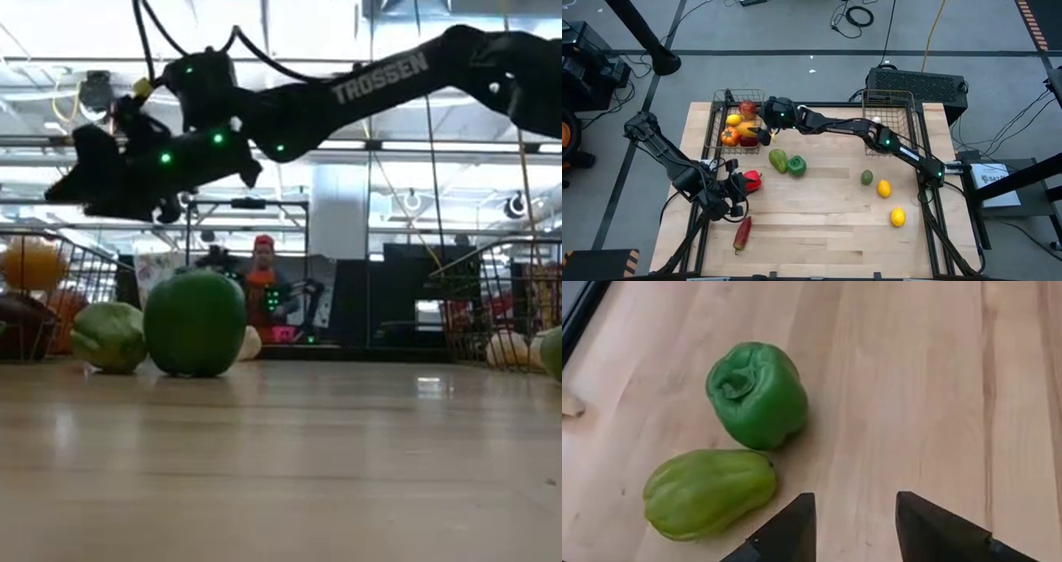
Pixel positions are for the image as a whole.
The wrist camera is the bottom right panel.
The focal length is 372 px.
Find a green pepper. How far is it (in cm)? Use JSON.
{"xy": [754, 393], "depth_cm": 27.0}
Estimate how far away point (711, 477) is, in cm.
27.9
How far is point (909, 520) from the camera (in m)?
0.09
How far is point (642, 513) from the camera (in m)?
0.34
